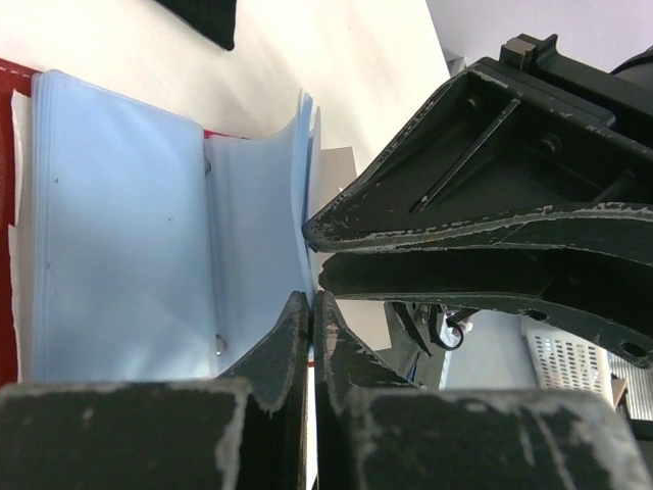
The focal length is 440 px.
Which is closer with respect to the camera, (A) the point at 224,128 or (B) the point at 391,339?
(A) the point at 224,128

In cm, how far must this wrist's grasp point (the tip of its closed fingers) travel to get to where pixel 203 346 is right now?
4.8

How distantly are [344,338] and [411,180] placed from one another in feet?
0.22

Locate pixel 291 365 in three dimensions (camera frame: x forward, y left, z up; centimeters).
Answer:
(8.5, 0.7, -2.3)

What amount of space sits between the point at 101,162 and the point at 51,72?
0.096 ft

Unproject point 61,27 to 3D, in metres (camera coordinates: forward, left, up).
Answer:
(0.139, 0.085, 0.070)

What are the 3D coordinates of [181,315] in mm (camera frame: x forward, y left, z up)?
(158, 52, -26)

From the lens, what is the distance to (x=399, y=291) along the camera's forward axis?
16.3 centimetres

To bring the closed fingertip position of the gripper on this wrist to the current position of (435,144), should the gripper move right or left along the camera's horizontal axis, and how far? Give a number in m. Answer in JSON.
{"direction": "right", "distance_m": 0.042}

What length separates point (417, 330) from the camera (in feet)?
1.08

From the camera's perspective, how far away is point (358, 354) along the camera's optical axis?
0.09 m

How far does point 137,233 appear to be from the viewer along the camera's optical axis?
14.4 centimetres

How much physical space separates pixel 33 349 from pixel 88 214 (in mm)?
40

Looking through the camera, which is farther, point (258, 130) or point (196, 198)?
point (258, 130)

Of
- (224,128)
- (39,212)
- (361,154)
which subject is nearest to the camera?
(39,212)

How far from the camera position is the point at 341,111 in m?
0.29

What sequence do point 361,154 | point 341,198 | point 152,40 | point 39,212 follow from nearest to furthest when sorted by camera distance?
1. point 39,212
2. point 341,198
3. point 152,40
4. point 361,154

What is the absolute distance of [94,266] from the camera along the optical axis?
0.427 feet

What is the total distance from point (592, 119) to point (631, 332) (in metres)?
0.07

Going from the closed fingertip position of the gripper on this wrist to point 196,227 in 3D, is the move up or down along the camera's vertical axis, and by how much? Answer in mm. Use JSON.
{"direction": "up", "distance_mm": 26}

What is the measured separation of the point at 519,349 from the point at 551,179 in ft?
1.92

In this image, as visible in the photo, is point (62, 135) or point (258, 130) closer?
point (62, 135)

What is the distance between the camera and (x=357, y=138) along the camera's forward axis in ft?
0.99

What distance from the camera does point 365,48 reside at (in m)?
0.33

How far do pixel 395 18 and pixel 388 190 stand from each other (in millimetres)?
304

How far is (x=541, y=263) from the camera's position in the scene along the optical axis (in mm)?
161

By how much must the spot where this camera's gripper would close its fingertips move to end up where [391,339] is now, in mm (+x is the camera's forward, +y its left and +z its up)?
(158, -50, -47)
